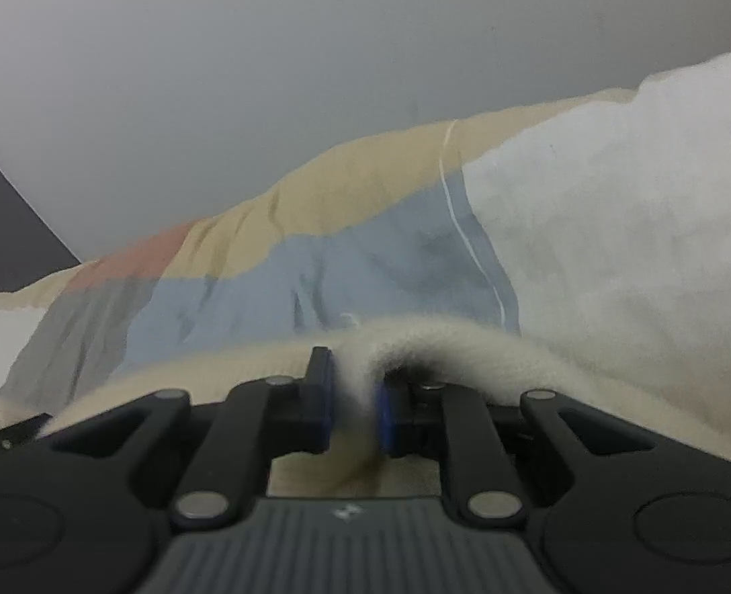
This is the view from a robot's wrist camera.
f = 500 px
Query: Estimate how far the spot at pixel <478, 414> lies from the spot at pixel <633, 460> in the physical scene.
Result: 3.0 cm
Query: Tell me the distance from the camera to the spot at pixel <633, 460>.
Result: 6.3 cm
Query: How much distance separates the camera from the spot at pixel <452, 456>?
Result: 7.2 cm
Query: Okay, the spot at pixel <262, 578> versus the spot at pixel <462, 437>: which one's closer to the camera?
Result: the spot at pixel <262, 578>
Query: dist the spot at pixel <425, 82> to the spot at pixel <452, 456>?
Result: 72.2 cm
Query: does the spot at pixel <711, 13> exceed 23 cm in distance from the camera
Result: yep
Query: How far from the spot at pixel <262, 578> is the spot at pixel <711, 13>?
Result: 84.4 cm
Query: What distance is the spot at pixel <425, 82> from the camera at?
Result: 70.0 cm
